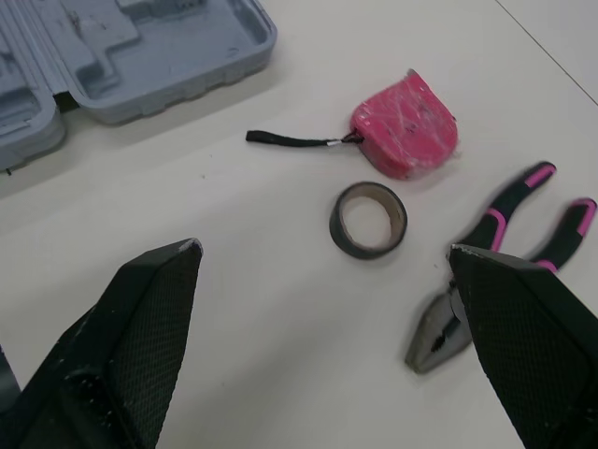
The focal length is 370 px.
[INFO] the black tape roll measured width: 39 mm
